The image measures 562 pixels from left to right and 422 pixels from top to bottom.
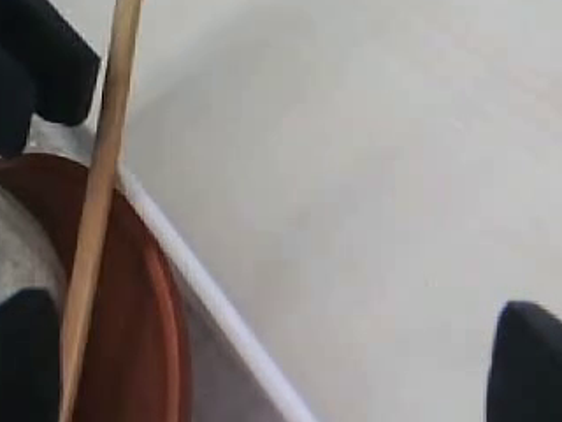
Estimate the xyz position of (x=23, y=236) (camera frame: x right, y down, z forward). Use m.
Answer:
(-0.066, 0.007, 0.223)

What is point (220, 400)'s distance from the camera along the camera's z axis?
0.282 meters

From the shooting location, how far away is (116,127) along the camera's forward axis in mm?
220

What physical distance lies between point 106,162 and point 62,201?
4.5 centimetres

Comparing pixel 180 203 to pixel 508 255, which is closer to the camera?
pixel 508 255

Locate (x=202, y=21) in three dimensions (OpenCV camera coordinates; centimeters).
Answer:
(-3.5, -8.4, 37.8)

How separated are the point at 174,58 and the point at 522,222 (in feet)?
0.538

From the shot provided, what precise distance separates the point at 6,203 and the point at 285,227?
11.6cm

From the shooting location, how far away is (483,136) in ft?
1.025

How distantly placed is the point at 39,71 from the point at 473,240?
16.1cm

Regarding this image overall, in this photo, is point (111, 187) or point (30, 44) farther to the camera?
point (111, 187)

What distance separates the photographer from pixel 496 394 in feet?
0.381

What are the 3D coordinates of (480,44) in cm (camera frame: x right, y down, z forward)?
(7.7, -6.4, 33.2)

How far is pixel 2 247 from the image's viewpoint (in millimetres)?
209

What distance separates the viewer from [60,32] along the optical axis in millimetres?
192

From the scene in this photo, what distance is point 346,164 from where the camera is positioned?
0.322 m

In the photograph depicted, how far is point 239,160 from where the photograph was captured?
33.5 centimetres

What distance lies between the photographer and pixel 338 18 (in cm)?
35.8

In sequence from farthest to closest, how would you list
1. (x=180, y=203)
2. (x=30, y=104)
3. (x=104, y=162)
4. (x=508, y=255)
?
(x=180, y=203) → (x=508, y=255) → (x=104, y=162) → (x=30, y=104)

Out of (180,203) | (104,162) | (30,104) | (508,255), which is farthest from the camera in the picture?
(180,203)

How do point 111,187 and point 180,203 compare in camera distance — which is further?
point 180,203

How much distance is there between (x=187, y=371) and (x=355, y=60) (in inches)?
6.57

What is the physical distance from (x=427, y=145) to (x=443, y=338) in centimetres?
7.4
